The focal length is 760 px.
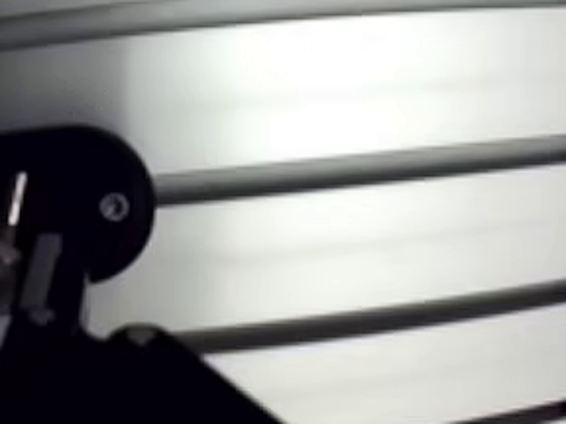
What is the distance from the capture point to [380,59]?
212mm

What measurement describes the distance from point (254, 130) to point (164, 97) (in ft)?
0.089

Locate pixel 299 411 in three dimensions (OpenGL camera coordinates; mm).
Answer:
(7, -65, -243)

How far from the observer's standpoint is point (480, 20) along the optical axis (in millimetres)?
214

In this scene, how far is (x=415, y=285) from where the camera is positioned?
0.236m

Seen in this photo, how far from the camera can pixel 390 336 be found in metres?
0.241

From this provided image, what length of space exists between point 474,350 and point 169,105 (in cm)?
13.1

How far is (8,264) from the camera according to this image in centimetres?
16.2

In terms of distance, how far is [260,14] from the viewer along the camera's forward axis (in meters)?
0.209

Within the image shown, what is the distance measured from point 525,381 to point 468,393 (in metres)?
0.023

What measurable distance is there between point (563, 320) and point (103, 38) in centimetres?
17.9

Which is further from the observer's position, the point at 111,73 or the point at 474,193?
the point at 474,193

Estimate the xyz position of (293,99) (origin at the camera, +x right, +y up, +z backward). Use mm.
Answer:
(3, 32, -211)

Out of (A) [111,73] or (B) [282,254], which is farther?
(B) [282,254]

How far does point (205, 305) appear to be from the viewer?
225mm

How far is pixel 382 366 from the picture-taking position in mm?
244

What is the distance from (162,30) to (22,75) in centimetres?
4.1

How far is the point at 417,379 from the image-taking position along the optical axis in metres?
0.248

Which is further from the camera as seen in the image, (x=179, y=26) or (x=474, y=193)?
(x=474, y=193)

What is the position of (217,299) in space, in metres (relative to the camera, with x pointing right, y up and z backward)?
(-0.020, -0.026, -0.225)
